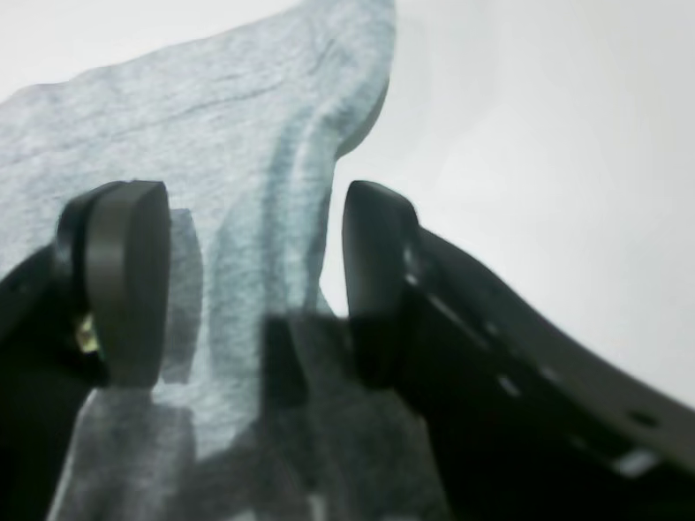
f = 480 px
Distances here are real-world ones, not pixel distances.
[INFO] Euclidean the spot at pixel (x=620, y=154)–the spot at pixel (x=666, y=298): 0.030 m
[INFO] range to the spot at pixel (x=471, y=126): 0.111 m
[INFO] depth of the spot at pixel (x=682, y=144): 0.108 m
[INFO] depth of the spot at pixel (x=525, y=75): 0.111 m
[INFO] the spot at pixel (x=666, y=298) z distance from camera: 0.106 m
